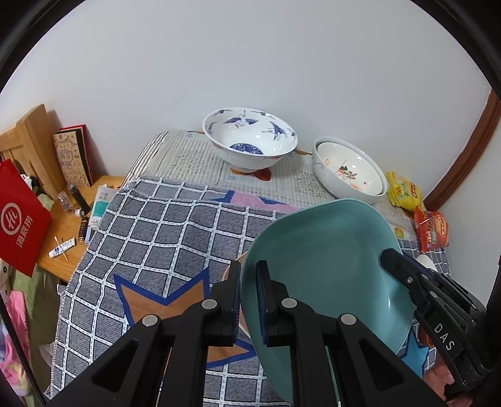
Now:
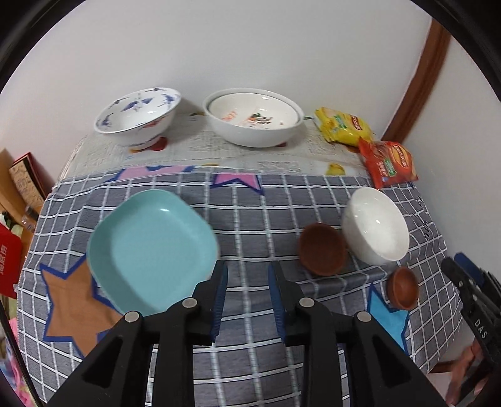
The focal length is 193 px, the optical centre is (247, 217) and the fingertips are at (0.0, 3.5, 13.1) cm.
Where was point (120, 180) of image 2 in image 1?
[233, 203]
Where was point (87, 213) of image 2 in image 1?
[194, 231]
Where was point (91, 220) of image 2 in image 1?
[199, 241]
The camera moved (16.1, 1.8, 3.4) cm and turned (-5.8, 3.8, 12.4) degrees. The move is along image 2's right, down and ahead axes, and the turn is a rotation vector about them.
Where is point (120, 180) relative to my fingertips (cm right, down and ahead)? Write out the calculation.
Match in image 1: (233, 203)
Lens distortion: too large to triangulate
Estimated depth ≈ 26.4 cm
Right of the camera ≈ -21.1 cm
Down from the camera ≈ -6.2 cm
From the fingertips = (right, down, depth) - fingertips = (-21.1, -6.2, 26.4) - (0.0, 3.5, 13.1) = (-21.1, -9.7, 13.3) cm
If I closed now, would that point be between the fingertips? no
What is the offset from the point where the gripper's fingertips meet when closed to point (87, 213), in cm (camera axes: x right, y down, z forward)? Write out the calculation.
Match in image 1: (194, 231)
Lens distortion: too large to triangulate
Estimated depth ≈ 22.4 cm
Right of the camera ≈ -25.0 cm
Down from the camera ≈ -0.7 cm
From the fingertips = (right, down, depth) - fingertips = (-25.0, -0.7, 22.4) - (0.0, 3.5, 13.1) = (-25.0, -4.2, 9.3) cm
If I closed now, would that point be between the fingertips? no
